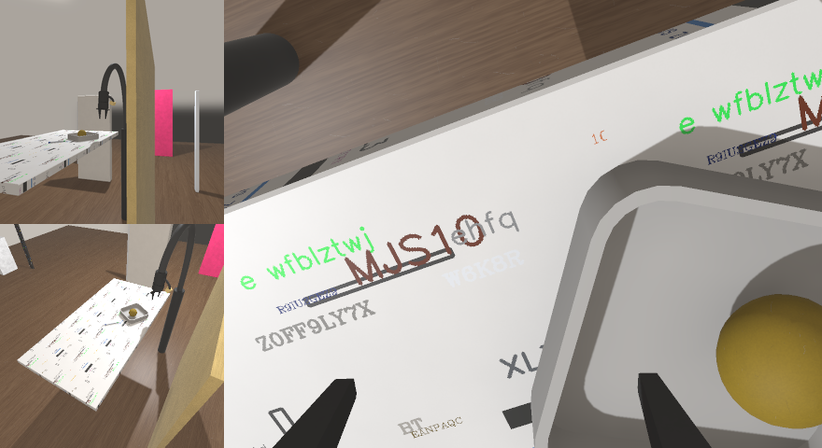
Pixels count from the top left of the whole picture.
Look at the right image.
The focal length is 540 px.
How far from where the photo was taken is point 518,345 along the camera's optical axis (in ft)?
0.874

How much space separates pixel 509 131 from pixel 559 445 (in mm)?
159

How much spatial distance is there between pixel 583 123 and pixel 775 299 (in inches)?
4.40

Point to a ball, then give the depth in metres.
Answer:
[775,359], 0.214 metres

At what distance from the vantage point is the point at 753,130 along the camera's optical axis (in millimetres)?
226

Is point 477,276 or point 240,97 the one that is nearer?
point 477,276

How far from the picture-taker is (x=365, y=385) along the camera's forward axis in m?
0.272

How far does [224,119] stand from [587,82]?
0.949m

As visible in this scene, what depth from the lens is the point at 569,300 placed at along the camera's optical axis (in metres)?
0.228

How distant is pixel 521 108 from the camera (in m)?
0.218

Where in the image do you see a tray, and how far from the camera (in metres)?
(669, 301), 0.256 metres

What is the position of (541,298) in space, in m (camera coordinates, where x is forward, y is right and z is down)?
(0.256, 0.009, 0.035)

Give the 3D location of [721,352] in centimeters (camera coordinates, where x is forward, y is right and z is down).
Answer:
(23.6, 8.7, 5.6)

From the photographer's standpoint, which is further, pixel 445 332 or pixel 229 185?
pixel 229 185

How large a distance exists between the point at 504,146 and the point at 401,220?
0.184ft

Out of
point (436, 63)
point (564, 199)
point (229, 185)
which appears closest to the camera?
point (564, 199)

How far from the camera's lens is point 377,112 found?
97.8 cm

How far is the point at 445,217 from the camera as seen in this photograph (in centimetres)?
23.7

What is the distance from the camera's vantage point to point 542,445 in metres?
0.252
